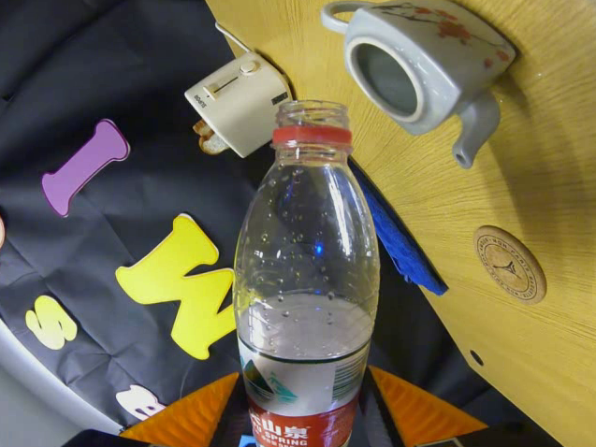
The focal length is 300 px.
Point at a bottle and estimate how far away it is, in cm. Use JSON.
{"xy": [305, 264], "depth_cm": 9.6}
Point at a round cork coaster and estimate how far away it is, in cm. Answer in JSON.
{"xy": [509, 261], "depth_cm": 29.3}
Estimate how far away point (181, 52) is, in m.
0.536
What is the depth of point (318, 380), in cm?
10.1
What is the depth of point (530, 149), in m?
0.165
